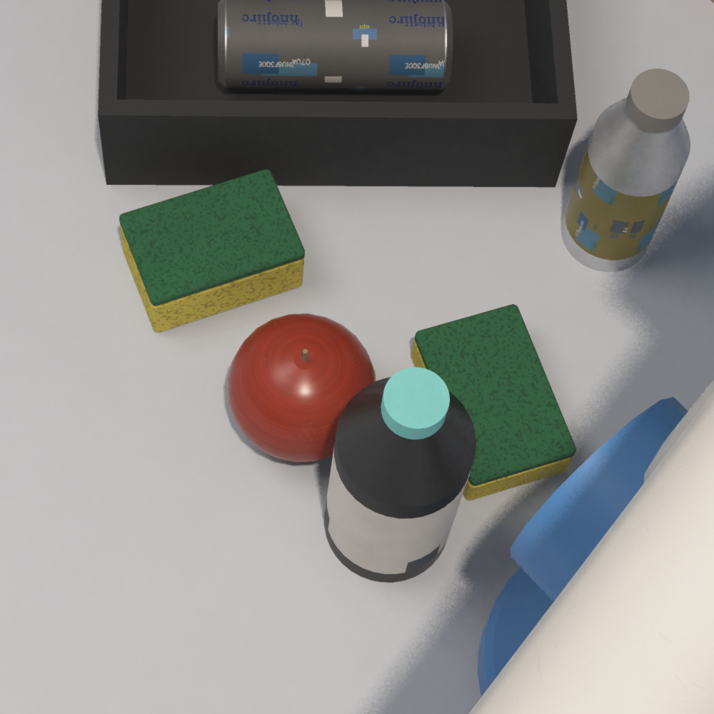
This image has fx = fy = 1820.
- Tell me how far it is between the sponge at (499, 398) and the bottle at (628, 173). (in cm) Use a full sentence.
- The 3D distance between the sponge at (499, 398) and the bottle at (628, 173) comes to 13.7 cm.
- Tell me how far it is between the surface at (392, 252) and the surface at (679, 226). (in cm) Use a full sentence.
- The 3D distance between the surface at (392, 252) and the surface at (679, 226) comes to 16.9 cm.
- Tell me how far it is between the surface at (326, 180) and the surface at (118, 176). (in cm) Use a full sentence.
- The 3D distance between the surface at (326, 180) and the surface at (118, 176) comes to 11.9 cm.
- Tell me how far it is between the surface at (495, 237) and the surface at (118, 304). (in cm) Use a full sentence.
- The 3D distance between the surface at (495, 237) and the surface at (118, 304) comes to 21.8 cm.
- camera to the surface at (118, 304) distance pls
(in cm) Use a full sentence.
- The range from the camera to the surface at (118, 304) is 101.5 cm.
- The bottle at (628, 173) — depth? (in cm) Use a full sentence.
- Along the camera's viewing axis, the bottle at (628, 173) is 94.8 cm out.
